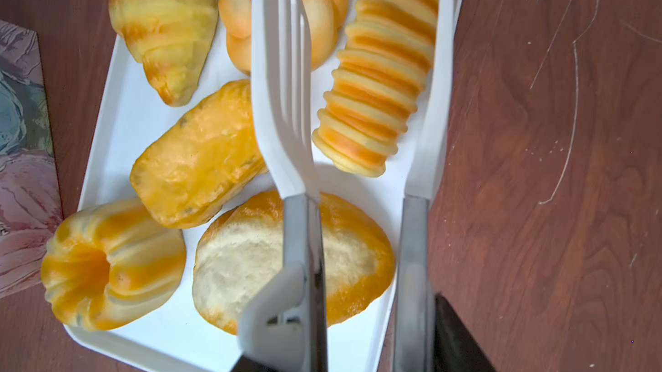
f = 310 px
Move the end effector until it points at the ridged roll at (x=386, y=57) — how far in each direction, sideways and vertical? (in cm) Format: JSON Use signs: + is left and down.
Answer: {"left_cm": -1.3, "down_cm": -4.5}
Determine if the end effector, advanced 28cm along its pointing direction, would still be short of the ridged roll at (x=386, y=57). Format: JSON
Answer: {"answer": false}
Which way, up or down in the wrist camera picture, should the jaws move so they point straight at the tray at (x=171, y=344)? Format: JSON
Answer: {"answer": "down"}
Relative to my fingertips, how far to the side is the tray? (in cm) Format: JSON Count left as positive.
Answer: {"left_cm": 16.1}
the depth at the tray? (in cm) Format: JSON
Answer: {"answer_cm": 25.4}
